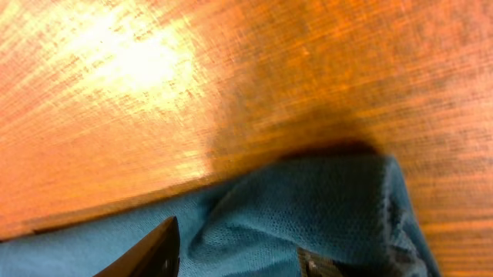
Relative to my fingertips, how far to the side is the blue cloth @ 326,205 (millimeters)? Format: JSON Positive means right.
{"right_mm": 24}

